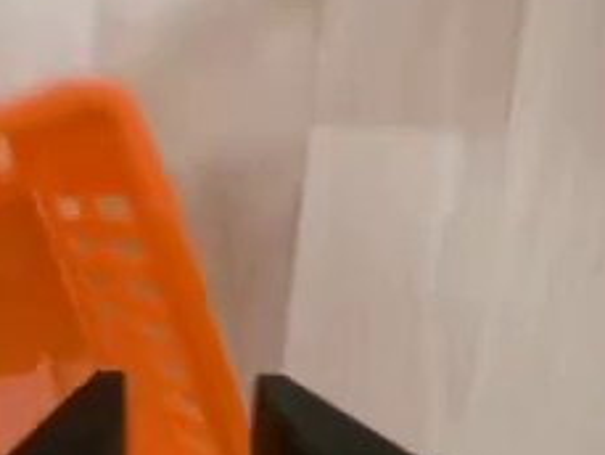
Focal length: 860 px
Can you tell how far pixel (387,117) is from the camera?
approx. 19.3 centimeters
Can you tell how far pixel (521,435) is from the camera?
approx. 21.2 centimeters
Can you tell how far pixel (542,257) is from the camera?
approx. 21.0 centimeters
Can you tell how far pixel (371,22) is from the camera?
approx. 18.9 centimeters
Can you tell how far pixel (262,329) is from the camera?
approx. 18.7 centimeters
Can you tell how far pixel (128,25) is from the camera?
approx. 17.0 centimeters
